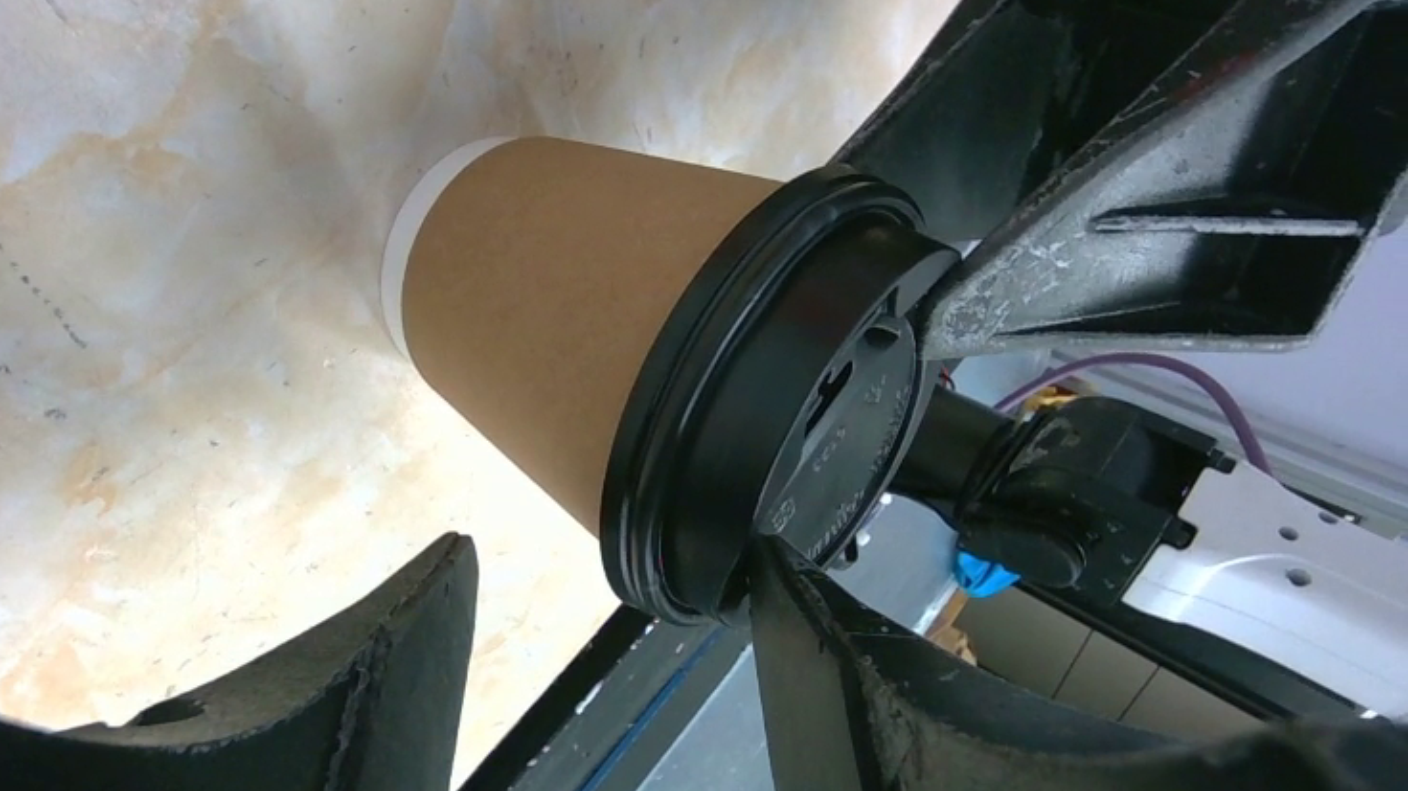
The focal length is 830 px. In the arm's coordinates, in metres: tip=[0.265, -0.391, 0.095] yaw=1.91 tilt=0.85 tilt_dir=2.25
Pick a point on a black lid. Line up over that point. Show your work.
Black lid: pixel (782, 406)
Where the gripper would land: (609, 552)
Gap right in the picture ≈ 0.009 m
Gap up in the picture ≈ 0.037 m
Picture right, in the arm's axes = (cos(yaw), sin(yaw)) = (cos(1.91), sin(1.91)) = (-0.333, 0.943)
Picture up, in the arm's axes = (-sin(yaw), cos(yaw)) = (-0.943, -0.333)
Move = gap right × picture right + gap up × picture up = 0.009 × (-0.333, 0.943) + 0.037 × (-0.943, -0.333) = (-0.038, -0.004) m
Goal = tip + move = (0.265, -0.391) + (-0.038, -0.004) = (0.227, -0.395) m
Length of the move = √((-0.038)² + (-0.004)²) = 0.038 m
Lined up to begin with (within 0.02 m)? 0.038 ≥ 0.02, so no
